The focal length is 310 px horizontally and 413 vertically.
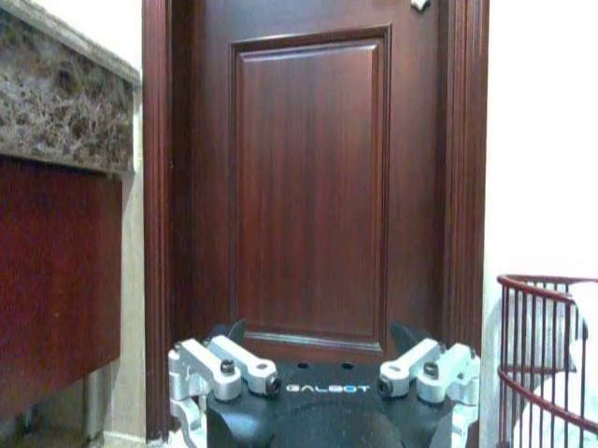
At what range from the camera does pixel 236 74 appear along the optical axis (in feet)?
2.756

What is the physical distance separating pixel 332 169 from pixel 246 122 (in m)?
0.260

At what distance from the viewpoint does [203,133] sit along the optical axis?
862 millimetres

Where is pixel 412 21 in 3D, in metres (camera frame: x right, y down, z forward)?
(0.272, -0.388, 0.743)

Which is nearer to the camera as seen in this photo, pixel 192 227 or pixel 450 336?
pixel 450 336

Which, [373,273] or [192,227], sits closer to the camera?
[373,273]

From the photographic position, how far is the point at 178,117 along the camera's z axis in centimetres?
81.2

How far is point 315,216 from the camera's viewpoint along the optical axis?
31.88 inches

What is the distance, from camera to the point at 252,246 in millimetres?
848

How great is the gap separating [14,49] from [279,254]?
1.989 feet

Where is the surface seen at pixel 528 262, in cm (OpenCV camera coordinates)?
(45.9, 5.1, 61.1)

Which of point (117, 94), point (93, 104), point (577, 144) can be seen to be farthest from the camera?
point (117, 94)

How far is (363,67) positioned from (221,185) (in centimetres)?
45.1

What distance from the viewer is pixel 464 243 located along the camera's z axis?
620mm

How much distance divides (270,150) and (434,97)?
42.9cm

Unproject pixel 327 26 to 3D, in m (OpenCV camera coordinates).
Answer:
(0.065, -0.398, 0.787)

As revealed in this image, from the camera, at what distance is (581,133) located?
590 mm

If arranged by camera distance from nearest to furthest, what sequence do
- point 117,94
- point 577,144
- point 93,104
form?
point 577,144 → point 93,104 → point 117,94

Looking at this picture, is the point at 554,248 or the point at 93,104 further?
the point at 93,104

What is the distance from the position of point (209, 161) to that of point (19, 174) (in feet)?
1.330

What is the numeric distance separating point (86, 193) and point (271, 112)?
470 mm

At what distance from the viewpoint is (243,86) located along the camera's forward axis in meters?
0.837

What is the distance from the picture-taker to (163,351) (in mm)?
787
